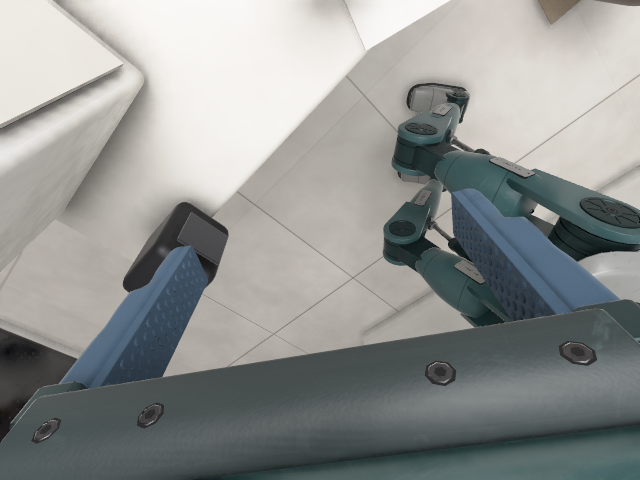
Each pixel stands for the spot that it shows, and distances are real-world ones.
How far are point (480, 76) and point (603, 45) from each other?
37.1 centimetres

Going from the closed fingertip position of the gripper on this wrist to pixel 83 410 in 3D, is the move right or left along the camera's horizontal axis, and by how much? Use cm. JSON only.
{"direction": "left", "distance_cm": 4.5}

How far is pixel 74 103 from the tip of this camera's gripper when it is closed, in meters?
0.285

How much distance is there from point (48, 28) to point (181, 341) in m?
1.922

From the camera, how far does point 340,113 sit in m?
1.221

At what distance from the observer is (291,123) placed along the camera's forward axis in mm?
457

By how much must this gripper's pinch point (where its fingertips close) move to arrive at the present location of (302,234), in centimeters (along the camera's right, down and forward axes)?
(-7.7, -2.4, 138.8)

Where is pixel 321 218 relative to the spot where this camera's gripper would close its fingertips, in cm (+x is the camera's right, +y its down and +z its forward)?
(0.6, -9.1, 133.7)

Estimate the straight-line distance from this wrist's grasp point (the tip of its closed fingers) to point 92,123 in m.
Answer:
0.305

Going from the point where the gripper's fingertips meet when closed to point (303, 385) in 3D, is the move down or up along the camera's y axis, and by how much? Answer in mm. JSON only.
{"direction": "down", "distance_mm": 25}

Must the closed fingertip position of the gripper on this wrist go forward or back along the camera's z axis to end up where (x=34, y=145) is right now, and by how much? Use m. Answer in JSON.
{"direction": "forward", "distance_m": 0.101}

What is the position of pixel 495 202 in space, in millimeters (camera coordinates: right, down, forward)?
(320, -68, 641)

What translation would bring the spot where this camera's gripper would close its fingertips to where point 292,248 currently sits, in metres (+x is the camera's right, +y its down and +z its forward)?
(-0.125, 0.039, 1.435)

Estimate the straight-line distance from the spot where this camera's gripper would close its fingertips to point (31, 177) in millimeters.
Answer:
271

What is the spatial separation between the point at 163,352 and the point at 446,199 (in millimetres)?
1449

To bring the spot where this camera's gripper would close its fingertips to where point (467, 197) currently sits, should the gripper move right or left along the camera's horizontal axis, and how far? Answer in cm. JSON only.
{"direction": "right", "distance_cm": 5.5}

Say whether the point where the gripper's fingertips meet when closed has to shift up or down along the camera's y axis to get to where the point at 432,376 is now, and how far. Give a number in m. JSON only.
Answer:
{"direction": "down", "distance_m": 0.022}

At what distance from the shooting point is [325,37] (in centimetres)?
39.8

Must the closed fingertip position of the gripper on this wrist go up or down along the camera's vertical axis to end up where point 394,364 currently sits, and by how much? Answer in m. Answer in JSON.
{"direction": "down", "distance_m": 0.021}

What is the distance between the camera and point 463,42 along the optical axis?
3.579ft
